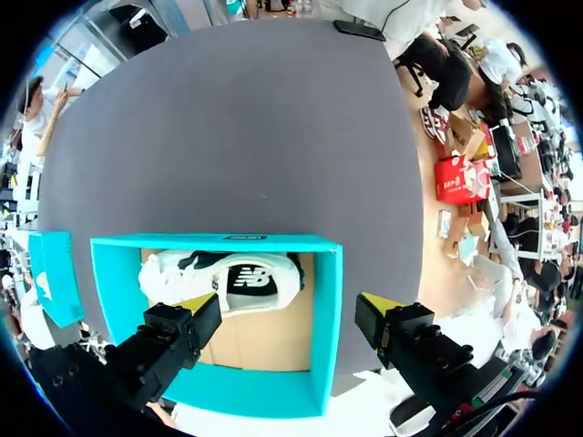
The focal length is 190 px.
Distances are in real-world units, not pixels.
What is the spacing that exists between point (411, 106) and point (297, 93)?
1406 mm

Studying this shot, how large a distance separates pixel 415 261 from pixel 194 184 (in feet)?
1.533

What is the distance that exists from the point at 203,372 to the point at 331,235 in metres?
0.392

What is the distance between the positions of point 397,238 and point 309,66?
16.38 inches

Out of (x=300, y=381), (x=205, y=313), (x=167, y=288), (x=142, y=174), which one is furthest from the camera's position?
(x=142, y=174)

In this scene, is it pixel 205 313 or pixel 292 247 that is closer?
pixel 205 313

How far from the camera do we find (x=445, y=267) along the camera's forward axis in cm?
111.2

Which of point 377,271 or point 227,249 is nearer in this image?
point 227,249

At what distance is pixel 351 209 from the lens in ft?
1.085

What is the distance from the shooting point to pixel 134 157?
318mm

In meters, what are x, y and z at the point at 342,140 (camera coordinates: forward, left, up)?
(0.330, -0.098, 0.155)

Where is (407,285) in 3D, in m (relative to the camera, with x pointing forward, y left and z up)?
(0.336, -0.248, -0.132)

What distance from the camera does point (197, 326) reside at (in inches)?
2.99

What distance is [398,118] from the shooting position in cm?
33.4

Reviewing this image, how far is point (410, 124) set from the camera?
33.4 centimetres

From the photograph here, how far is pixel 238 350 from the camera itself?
319 mm

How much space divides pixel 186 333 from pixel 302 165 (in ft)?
1.018

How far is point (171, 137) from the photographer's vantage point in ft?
1.052

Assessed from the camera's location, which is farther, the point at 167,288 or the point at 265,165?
the point at 265,165

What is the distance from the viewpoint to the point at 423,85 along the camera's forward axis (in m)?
1.097

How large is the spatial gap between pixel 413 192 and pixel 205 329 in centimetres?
40.8

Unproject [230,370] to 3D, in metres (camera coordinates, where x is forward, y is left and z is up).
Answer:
(0.309, 0.128, -0.315)

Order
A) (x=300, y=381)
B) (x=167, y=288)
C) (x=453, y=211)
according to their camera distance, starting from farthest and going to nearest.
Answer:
(x=453, y=211)
(x=300, y=381)
(x=167, y=288)
